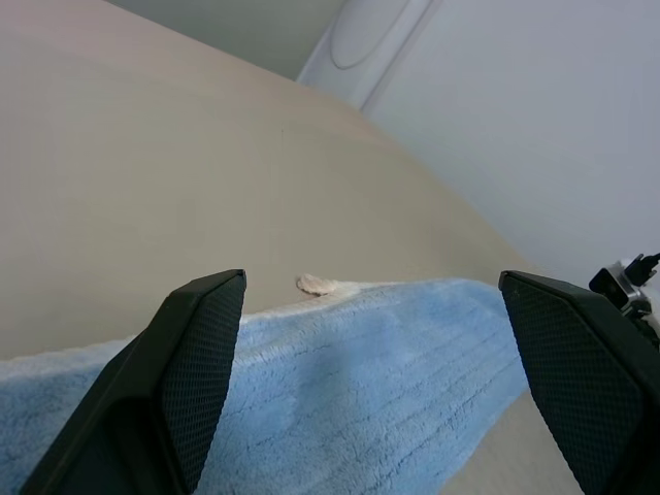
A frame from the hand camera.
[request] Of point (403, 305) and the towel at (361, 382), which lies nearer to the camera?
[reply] That's the towel at (361, 382).
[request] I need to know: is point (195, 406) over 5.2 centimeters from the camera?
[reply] yes
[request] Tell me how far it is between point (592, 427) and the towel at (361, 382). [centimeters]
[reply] Around 12.1 centimeters.
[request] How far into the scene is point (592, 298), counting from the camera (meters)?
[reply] About 0.075 meters.
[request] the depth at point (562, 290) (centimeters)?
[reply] Roughly 7.9 centimeters from the viewpoint.
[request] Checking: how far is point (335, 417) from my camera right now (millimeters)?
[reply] Roughly 158 millimeters from the viewpoint.
